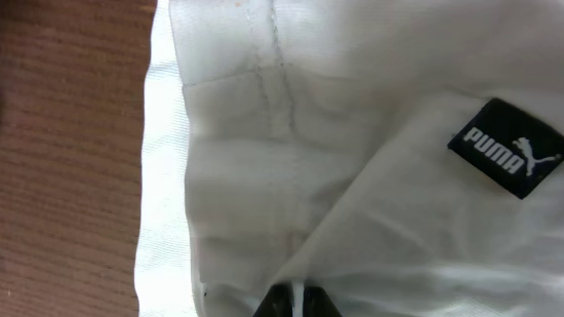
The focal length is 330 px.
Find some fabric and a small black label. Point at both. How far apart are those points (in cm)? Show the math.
Fabric: pixel (470, 275), depth ~ 8.7 cm
Small black label: pixel (511, 145), depth ~ 7.9 cm
Offset in the image plane ~ 3.4 cm
Depth offset = 8.7 - 7.9 = 0.8 cm
Total distance = sqrt(offset in the image plane**2 + depth offset**2) = sqrt(3.4**2 + 0.8**2) = 3.5 cm
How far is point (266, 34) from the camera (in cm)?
7.9
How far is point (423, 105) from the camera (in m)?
0.08
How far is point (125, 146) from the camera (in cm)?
9.3
